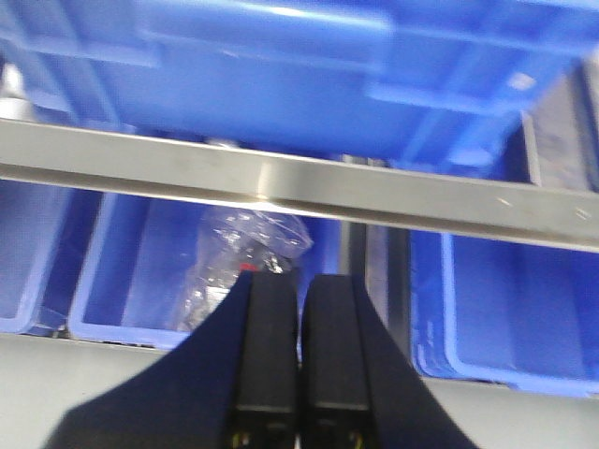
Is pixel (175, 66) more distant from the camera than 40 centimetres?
No

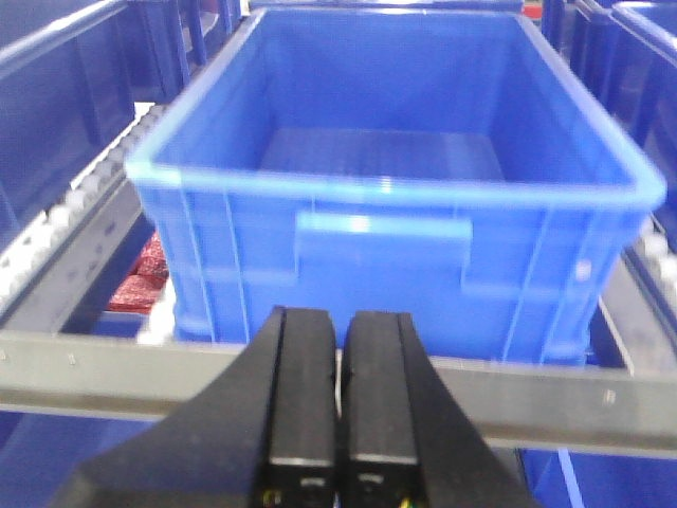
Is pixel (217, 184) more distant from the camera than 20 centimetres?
Yes

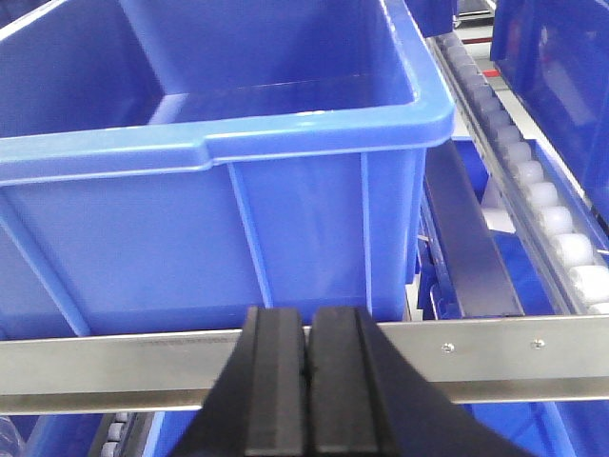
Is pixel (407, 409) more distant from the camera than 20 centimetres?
No

